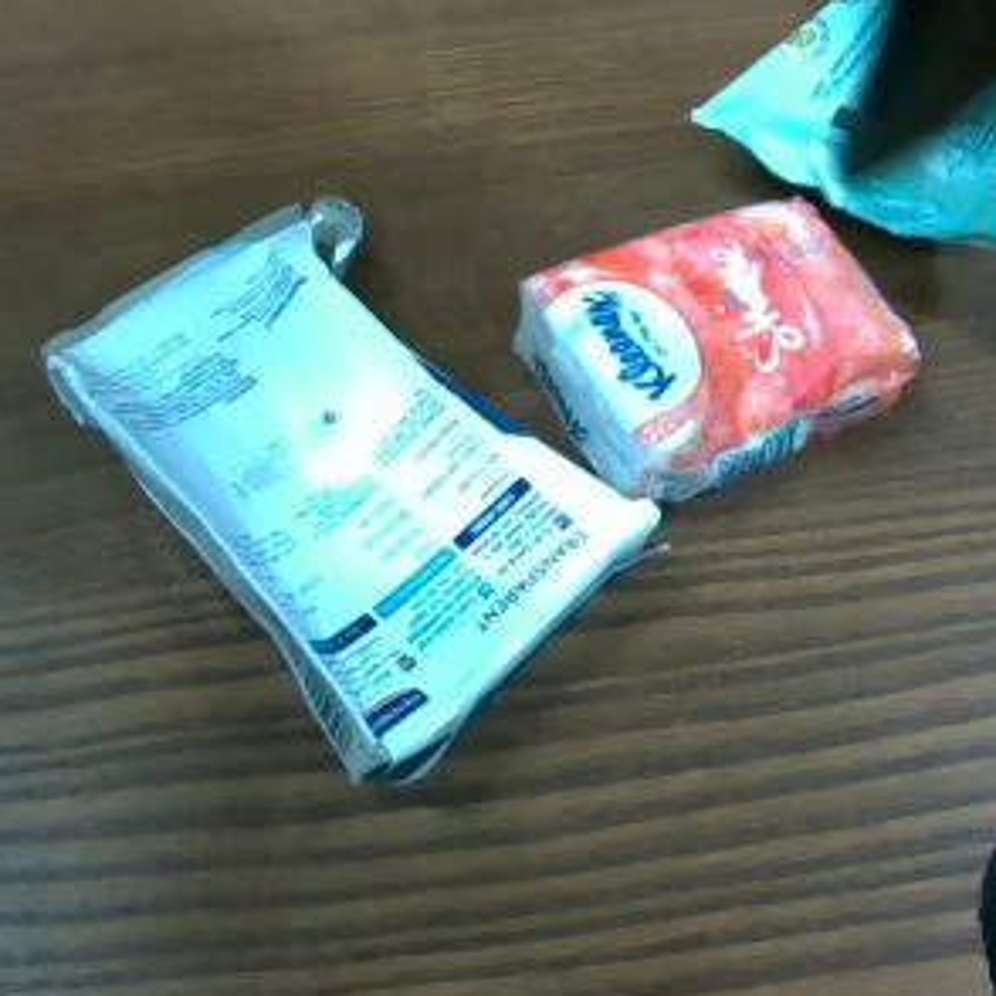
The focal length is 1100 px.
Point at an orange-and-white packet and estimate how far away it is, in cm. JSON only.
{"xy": [716, 347], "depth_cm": 22.9}
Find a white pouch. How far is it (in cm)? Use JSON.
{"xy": [408, 536], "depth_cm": 21.2}
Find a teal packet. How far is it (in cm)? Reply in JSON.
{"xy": [936, 194], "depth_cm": 26.9}
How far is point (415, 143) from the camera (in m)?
0.303
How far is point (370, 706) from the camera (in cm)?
19.6
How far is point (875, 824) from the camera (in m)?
0.211
